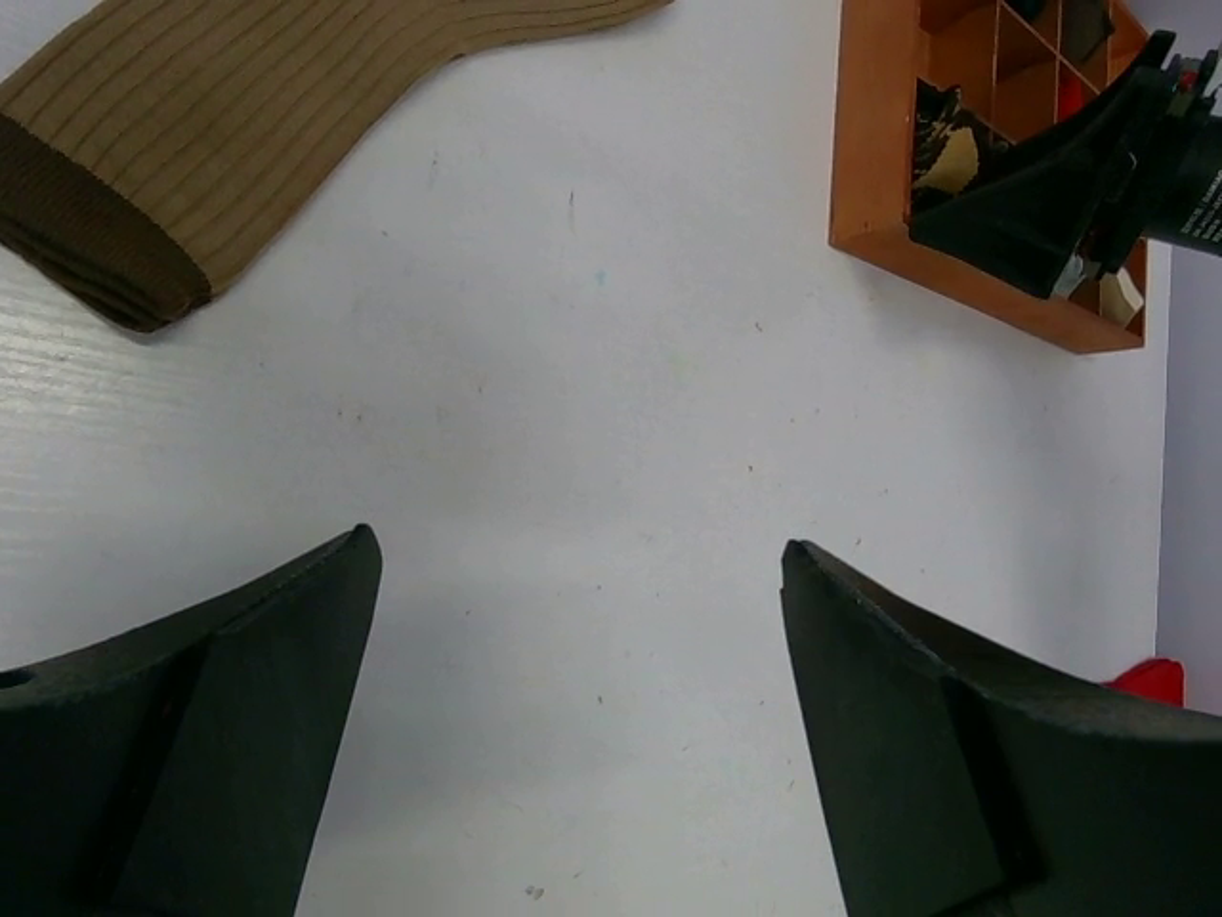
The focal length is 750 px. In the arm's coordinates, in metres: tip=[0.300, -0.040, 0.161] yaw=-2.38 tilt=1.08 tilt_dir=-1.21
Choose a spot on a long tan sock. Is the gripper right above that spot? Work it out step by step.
Long tan sock: pixel (172, 128)
Spot straight below the gripper: (344, 531)
Offset right in the image ≈ -0.064 m
Offset up in the image ≈ 0.126 m
Image right, in the arm's axes = (cos(yaw), sin(yaw)) = (cos(-2.38), sin(-2.38)) = (-0.724, -0.690)
Image up, in the arm's axes = (-sin(yaw), cos(yaw)) = (0.690, -0.724)
Move = offset right * image right + offset up * image up = -0.064 * (-0.724, -0.690) + 0.126 * (0.690, -0.724) = (0.133, -0.047) m
Goal = tip + move = (0.300, -0.040) + (0.133, -0.047) = (0.433, -0.087) m
Distance to move = sqrt(0.133^2 + (-0.047)^2) = 0.141 m
Lined up (within 0.02 m)? 0.141 >= 0.02, so no
